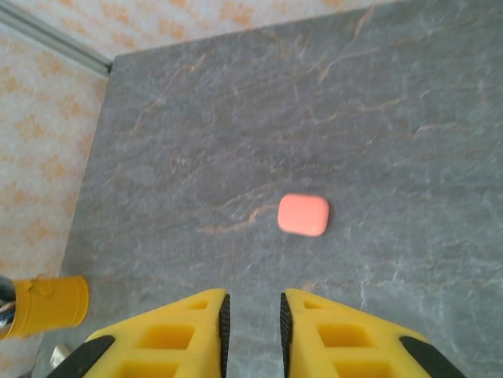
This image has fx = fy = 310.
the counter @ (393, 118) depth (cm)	33.1
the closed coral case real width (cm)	5.7
